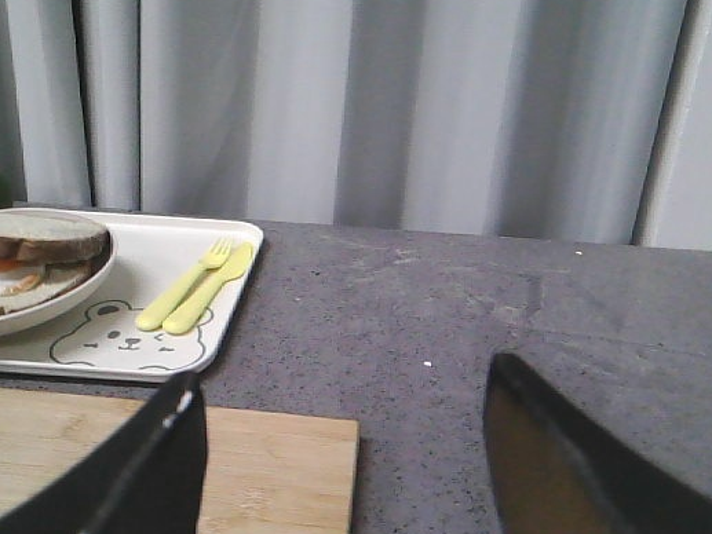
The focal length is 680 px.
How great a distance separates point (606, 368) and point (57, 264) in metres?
0.425

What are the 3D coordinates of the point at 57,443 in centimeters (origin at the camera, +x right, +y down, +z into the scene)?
(-17.5, 10.3, 40.1)

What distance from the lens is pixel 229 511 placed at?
36.4cm

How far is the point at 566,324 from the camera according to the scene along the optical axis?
1.893 feet

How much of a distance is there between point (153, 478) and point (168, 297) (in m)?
0.496

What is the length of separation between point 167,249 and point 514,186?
36.7cm

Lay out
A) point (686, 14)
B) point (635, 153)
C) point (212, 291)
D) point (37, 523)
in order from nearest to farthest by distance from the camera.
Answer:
point (37, 523) → point (212, 291) → point (686, 14) → point (635, 153)

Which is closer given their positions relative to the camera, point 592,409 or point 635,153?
point 592,409

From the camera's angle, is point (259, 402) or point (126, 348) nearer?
point (259, 402)

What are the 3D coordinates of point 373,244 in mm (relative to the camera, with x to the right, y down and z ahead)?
(18, -24, 700)

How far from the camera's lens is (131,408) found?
1.413 ft

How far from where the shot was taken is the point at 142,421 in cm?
9.4

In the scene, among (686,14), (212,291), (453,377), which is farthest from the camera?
(686,14)

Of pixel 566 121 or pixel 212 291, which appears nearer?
pixel 212 291

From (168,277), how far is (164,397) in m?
0.528

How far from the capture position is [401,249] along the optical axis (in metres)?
0.690

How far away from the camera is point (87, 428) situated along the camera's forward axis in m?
0.414

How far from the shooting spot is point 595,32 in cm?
66.4

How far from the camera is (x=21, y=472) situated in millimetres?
380

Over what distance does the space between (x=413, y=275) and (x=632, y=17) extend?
32.5cm

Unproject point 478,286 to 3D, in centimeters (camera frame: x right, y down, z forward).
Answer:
(11.3, 1.8, 62.9)

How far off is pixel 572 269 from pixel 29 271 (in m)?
0.484

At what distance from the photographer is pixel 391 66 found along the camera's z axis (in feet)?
2.250
